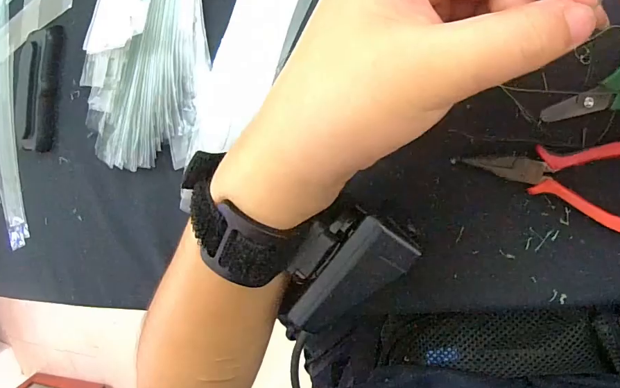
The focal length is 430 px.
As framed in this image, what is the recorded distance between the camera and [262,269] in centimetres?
18.2

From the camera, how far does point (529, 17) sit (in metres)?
0.101

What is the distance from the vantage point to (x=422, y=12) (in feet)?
0.409

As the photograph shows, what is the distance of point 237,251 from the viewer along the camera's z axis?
17.2cm

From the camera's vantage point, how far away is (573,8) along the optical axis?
105 millimetres

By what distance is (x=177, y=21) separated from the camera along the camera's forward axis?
9.88 inches

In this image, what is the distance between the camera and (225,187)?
165mm
